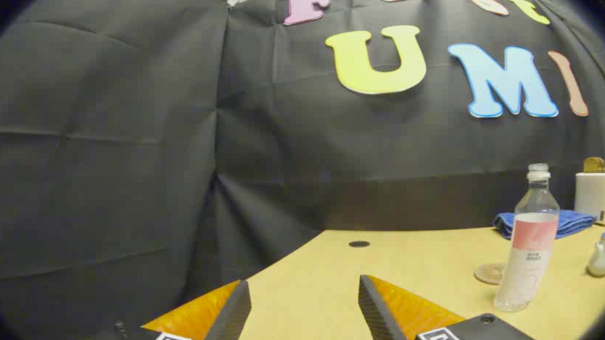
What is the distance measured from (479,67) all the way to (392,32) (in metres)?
0.365

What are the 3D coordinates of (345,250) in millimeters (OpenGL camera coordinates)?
(120, -252, -609)

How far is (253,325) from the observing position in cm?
25.1

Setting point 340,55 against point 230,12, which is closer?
point 340,55

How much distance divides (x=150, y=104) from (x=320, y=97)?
601 mm

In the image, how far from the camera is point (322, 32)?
837 millimetres

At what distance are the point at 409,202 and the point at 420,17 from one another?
2.798 feet

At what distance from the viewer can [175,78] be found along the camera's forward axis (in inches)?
28.77

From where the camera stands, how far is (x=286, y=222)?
2.788 feet

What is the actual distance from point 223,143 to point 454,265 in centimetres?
91.5

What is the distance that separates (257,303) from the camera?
1.042 ft

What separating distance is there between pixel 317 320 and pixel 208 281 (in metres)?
0.728

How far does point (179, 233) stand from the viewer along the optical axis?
720 mm

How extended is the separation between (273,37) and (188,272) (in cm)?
118.0

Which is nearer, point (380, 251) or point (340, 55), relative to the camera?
point (380, 251)

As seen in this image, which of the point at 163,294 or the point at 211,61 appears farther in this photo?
the point at 211,61

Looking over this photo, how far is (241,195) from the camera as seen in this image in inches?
34.82

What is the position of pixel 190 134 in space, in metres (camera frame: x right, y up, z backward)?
(-0.420, 0.156, -0.801)

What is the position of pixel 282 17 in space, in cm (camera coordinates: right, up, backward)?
(-8.9, 84.3, -91.4)

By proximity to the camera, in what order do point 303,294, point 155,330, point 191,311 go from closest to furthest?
point 155,330 → point 191,311 → point 303,294

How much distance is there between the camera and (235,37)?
95.6 centimetres

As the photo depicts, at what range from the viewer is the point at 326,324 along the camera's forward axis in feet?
0.821

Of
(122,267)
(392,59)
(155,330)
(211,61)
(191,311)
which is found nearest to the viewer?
(155,330)
